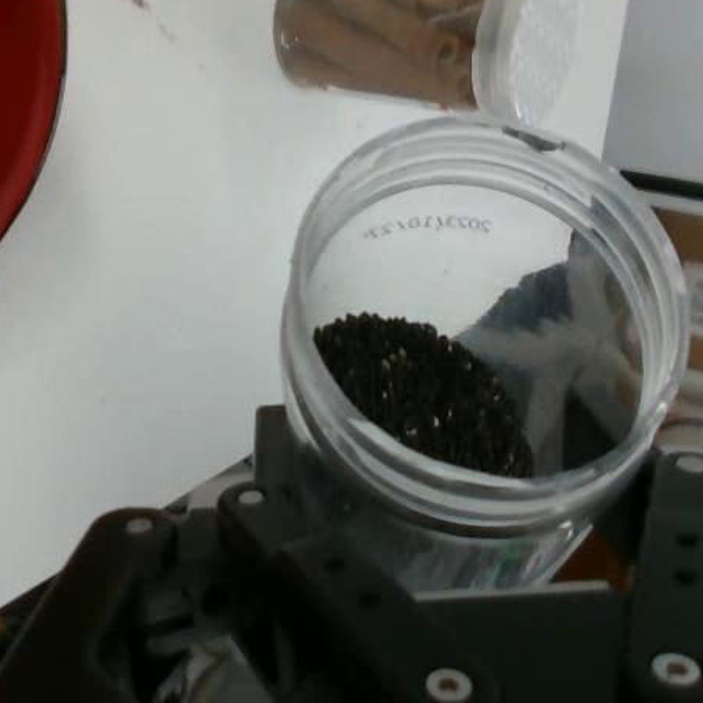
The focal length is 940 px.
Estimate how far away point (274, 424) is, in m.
0.174
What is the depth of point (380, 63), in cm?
41.2
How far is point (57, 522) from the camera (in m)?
0.406
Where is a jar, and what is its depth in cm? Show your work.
Pixel: (460, 35)
Endpoints: (276, 24), (572, 46)
Apparent size = √((572 − 276)² + (46 − 24)²) = 297 px
Actual size ≈ 13.1 cm
Distance = focal length × actual size / apparent size = 940 × 13.1 / 297 = 41.5 cm
